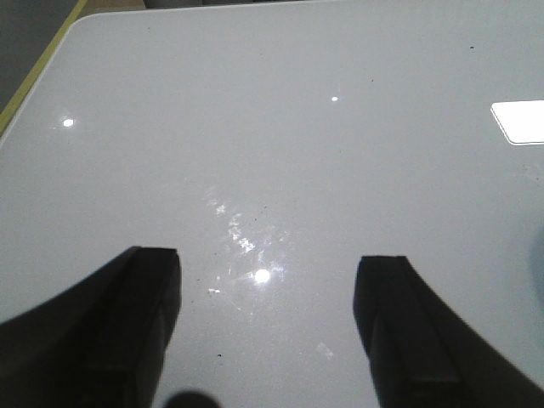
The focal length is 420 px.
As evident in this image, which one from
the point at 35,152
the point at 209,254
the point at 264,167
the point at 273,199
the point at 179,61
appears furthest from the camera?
the point at 179,61

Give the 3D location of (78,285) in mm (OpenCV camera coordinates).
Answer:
(-42, 22, 91)

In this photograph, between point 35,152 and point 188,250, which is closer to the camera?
point 188,250

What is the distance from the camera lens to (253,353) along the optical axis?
1.072 feet

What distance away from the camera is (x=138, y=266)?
0.105 meters

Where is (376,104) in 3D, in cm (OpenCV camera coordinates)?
(13.1, -10.1, 52.6)

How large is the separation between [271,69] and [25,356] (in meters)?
0.564

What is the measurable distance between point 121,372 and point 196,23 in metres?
0.705

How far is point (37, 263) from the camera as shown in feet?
1.300

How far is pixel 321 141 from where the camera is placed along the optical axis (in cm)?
48.7

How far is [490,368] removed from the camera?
0.073 metres

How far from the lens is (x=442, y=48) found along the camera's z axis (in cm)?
60.6

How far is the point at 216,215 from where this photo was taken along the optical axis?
422mm

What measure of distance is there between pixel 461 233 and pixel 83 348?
1.233ft

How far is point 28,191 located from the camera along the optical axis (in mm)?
461

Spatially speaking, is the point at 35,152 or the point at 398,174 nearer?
the point at 398,174

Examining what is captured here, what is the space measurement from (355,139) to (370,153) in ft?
0.089

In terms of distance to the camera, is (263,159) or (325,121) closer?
(263,159)

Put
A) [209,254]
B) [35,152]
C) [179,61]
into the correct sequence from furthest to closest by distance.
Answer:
[179,61]
[35,152]
[209,254]

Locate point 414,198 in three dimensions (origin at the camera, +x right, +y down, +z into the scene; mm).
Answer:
(142, 13, 421)

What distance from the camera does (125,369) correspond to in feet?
0.247

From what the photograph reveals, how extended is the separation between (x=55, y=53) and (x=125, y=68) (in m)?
0.135

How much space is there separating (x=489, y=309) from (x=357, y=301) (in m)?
0.282
